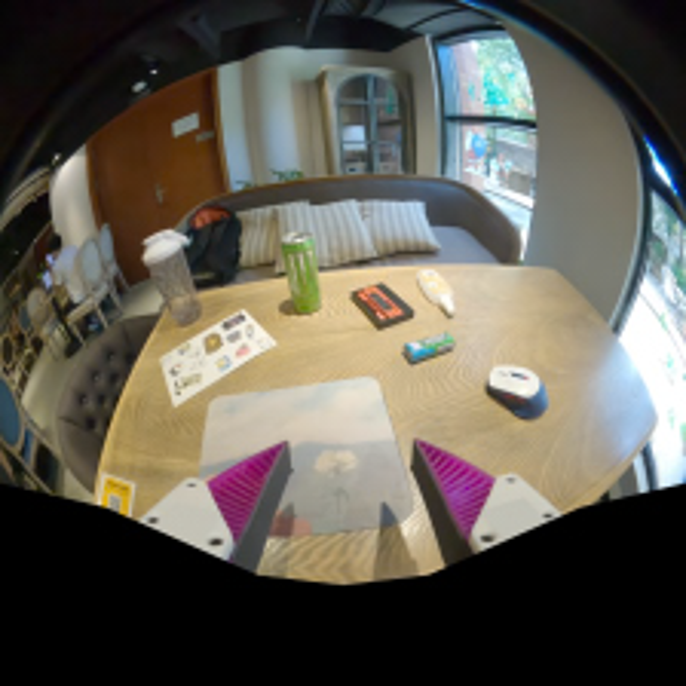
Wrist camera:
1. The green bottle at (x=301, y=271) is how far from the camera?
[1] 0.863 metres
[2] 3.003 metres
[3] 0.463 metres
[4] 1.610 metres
3
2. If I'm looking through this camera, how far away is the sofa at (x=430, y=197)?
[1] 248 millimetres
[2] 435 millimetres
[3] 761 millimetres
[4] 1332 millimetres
4
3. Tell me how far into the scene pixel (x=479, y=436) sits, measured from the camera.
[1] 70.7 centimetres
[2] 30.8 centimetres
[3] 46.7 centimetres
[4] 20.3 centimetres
2
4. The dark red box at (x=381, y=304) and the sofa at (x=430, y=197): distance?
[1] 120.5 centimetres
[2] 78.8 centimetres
1
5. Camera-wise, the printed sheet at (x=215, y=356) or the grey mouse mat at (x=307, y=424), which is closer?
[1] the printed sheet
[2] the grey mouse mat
2
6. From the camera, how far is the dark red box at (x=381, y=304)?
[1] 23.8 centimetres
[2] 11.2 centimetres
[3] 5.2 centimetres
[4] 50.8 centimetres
4
